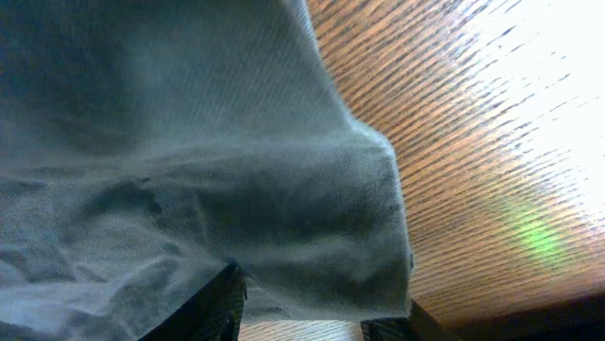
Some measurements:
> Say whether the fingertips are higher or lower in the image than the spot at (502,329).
higher
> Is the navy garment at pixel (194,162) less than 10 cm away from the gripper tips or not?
yes
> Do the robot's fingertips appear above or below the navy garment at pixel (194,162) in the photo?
below
